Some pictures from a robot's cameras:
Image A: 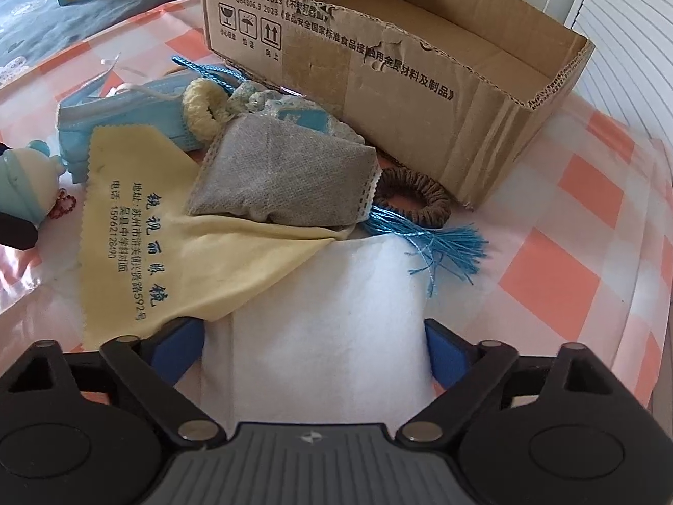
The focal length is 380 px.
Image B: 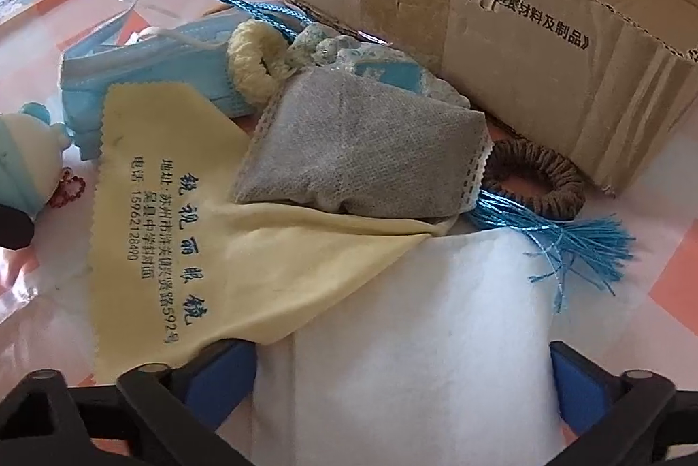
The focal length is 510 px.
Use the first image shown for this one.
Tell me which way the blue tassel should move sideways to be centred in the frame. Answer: left
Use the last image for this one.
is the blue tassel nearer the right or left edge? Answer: right
